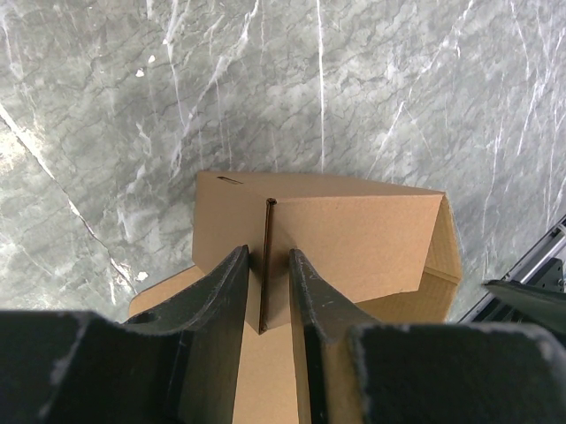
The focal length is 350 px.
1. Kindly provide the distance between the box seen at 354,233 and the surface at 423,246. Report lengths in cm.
~5.5 cm
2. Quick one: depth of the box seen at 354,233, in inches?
~6.5 in
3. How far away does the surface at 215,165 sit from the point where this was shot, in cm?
~22.7 cm
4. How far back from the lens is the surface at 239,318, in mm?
~131 mm
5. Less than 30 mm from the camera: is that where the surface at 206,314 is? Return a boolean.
false
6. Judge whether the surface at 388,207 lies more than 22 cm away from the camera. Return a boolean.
false
